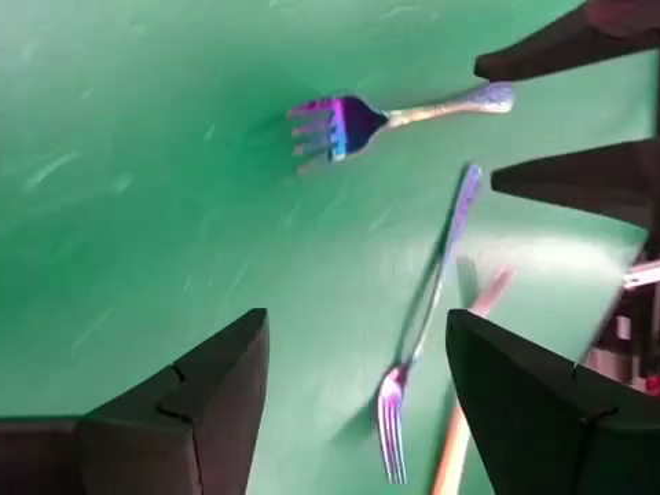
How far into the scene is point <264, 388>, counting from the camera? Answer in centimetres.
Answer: 10 centimetres
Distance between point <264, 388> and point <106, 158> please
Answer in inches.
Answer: 3 inches
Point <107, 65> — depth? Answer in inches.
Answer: 5 inches
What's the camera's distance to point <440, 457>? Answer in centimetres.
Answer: 29 centimetres
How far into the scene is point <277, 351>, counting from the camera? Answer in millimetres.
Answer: 178 millimetres
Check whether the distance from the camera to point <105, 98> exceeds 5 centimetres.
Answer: Yes
